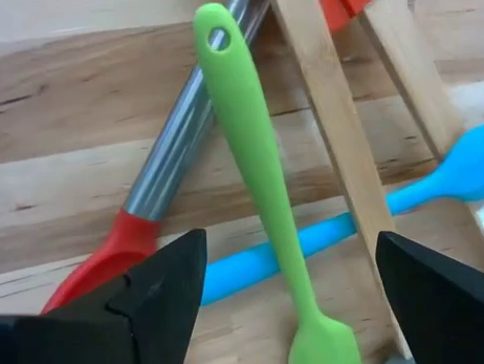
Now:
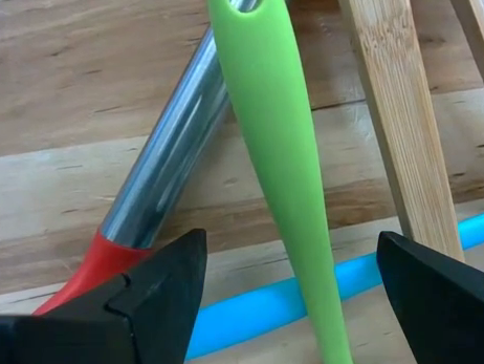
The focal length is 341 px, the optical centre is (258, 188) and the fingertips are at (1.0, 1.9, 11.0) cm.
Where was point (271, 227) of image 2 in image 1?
[251, 204]
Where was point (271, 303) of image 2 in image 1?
[254, 262]
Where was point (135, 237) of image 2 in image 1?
[149, 214]
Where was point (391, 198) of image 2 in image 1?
[337, 181]
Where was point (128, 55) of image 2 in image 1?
[140, 79]
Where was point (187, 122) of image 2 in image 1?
[184, 127]
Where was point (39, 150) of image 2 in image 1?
[73, 151]
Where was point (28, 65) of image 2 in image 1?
[66, 88]
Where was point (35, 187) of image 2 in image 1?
[70, 179]
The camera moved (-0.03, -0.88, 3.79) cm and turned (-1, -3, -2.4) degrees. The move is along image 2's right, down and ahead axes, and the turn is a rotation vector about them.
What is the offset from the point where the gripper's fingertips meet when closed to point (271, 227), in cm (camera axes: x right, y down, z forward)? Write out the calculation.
Match in image 1: (251, 204)
Lens distortion: small
Without the rotation = (251, 204) rotated by (1, 3, 2.4) degrees = (268, 198)
Disparity in y = 198 - 227 = -29 px
Pixels from centre = 198 - 188 = 10 px
Depth = (focal length * move down - pixels from centre * move ahead) / disparity = (341 * (-0.88) - 10 * 3.79) / (-29) = (-300.08 - 37.9) / (-29) = -337.98 / (-29) = 11.7 cm
Right of the camera = (x - centre x) * depth / focal length = (271 - 258) * 11.7 / 341 = 0.4 cm
Down from the camera = (y - centre y) * depth / focal length = (227 - 188) * 11.7 / 341 = 1.3 cm
From the fingertips = (right, down, depth) - fingertips = (0.4, 1.3, 11.7) - (1.0, 1.9, 11.0) = (-0.6, -0.6, 0.7) cm
Between the fingers? maybe
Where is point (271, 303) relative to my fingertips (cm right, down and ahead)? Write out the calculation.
Match in image 1: (254, 262)
Lens distortion: small
Without the rotation = (254, 262) rotated by (1, 3, 2.4) degrees = (269, 256)
Disparity in y = 256 - 303 = -47 px
Pixels from centre = 256 - 188 = 68 px
Depth = (focal length * move down - pixels from centre * move ahead) / disparity = (341 * (-0.88) - 68 * 3.79) / (-47) = (-300.08 - 257.72) / (-47) = -557.8 / (-47) = 11.9 cm
Right of the camera = (x - centre x) * depth / focal length = (271 - 258) * 11.9 / 341 = 0.5 cm
Down from the camera = (y - centre y) * depth / focal length = (303 - 188) * 11.9 / 341 = 4.0 cm
From the fingertips = (right, down, depth) - fingertips = (0.5, 4.0, 11.9) - (1.0, 1.9, 11.0) = (-0.5, 2.1, 0.9) cm
Between the fingers? no
